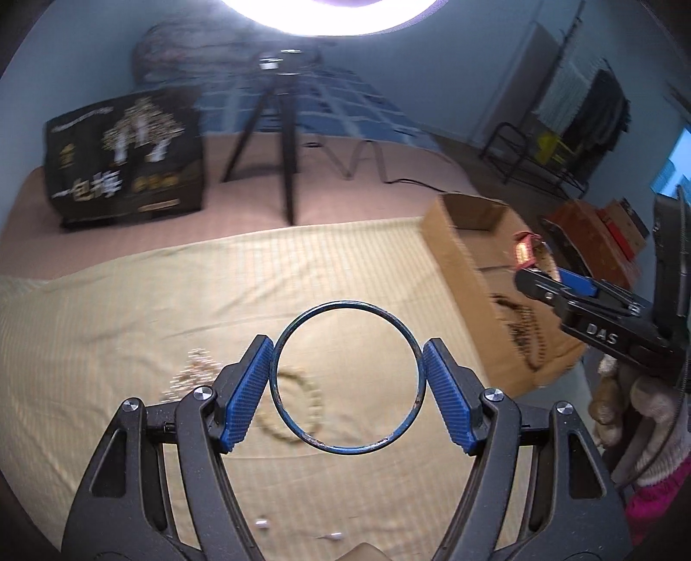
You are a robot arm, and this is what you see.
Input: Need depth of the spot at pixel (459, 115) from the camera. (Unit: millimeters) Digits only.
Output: 1607
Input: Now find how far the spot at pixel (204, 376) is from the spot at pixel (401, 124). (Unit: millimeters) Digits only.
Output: 789
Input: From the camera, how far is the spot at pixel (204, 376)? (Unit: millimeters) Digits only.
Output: 181
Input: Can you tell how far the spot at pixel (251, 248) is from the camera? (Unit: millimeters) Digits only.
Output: 266
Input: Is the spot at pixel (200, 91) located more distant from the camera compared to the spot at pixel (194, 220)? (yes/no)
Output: No
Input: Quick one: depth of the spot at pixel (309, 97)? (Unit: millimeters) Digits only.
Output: 663
